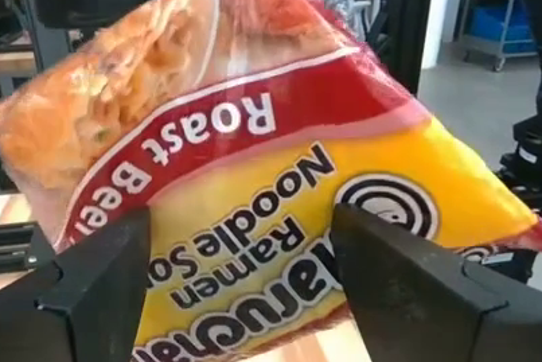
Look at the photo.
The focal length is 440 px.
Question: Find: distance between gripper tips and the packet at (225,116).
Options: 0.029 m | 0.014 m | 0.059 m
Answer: 0.029 m

